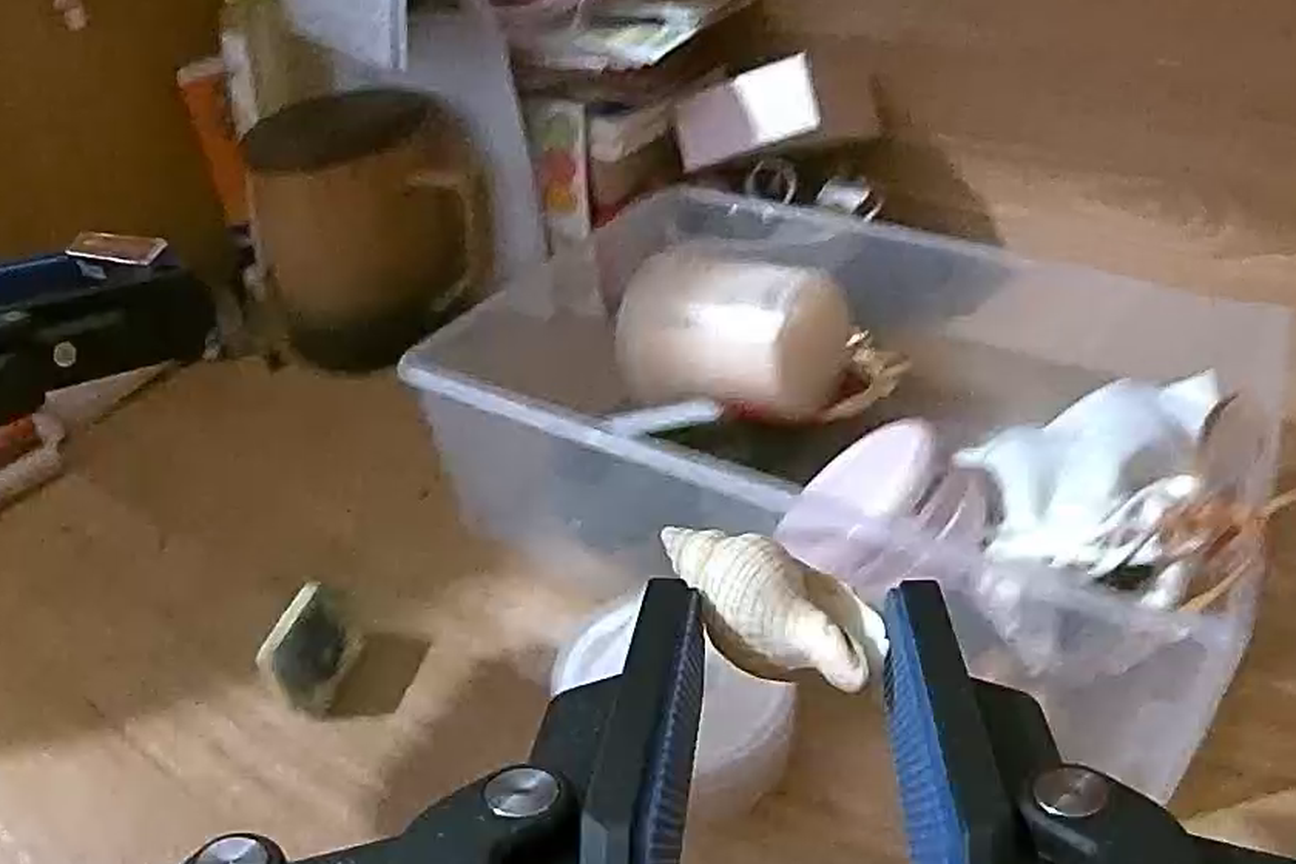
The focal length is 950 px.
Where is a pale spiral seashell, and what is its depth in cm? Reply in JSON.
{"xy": [784, 622], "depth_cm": 11.8}
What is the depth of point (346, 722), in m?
0.256
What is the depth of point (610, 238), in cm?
37.3
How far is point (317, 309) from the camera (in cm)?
40.0
